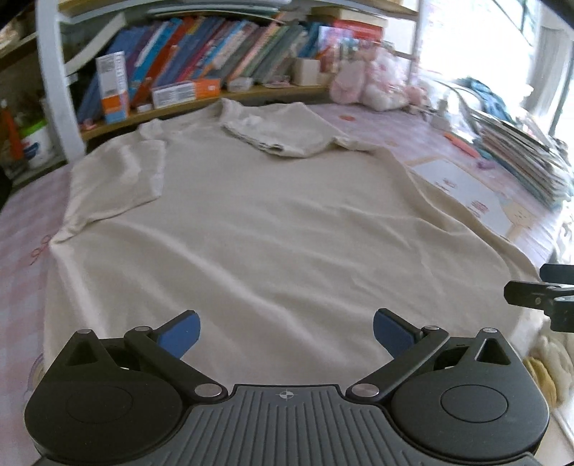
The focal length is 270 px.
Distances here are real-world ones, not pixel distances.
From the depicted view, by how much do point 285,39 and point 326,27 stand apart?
0.407ft

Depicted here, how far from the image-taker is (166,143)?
1.270ft

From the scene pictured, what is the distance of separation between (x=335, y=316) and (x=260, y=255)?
0.084m

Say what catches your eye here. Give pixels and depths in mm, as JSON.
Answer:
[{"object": "cream T-shirt", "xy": [273, 229], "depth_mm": 256}]

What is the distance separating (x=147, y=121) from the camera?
17.53 inches

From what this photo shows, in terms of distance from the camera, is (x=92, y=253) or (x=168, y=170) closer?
(x=92, y=253)

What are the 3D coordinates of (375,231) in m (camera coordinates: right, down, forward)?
(0.087, -0.016, 0.259)

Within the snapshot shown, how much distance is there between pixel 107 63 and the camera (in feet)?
1.020

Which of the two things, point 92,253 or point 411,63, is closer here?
point 92,253

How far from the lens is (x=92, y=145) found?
41.8cm

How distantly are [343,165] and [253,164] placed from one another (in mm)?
123

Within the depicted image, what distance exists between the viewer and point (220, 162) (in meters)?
0.346

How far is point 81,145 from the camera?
14.92 inches

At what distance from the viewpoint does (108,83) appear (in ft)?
1.111

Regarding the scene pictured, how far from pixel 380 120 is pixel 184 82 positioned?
0.437m

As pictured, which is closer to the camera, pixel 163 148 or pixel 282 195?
pixel 282 195

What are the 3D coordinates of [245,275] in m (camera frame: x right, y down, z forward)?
(-0.034, 0.023, 0.216)

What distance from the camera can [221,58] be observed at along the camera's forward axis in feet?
1.602
